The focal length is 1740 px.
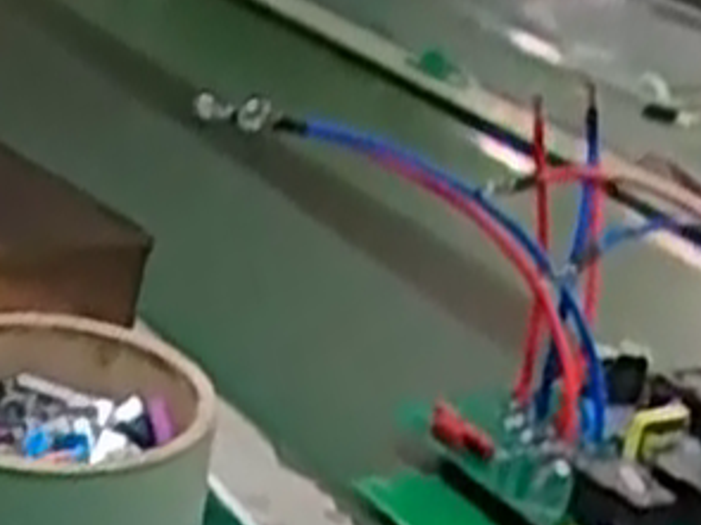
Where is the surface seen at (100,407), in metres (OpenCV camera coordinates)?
(-0.095, 0.055, 0.659)

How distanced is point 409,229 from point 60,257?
0.197 meters

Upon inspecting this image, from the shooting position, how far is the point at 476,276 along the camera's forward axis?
0.864 meters

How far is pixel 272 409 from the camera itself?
89.0cm

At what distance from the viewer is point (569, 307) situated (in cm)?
71.5

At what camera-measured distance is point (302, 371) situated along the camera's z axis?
0.882 metres

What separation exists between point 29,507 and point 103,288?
0.179m

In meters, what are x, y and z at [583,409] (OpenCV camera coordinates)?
(0.095, 0.060, 0.723)

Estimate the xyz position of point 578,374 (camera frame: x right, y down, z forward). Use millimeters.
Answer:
(93, 46, 725)

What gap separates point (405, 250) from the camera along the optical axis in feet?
2.816

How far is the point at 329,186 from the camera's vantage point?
836mm

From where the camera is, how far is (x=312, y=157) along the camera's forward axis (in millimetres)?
826

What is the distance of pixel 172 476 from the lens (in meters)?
0.589

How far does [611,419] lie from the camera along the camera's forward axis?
0.755 m

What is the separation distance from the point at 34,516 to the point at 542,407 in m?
0.250
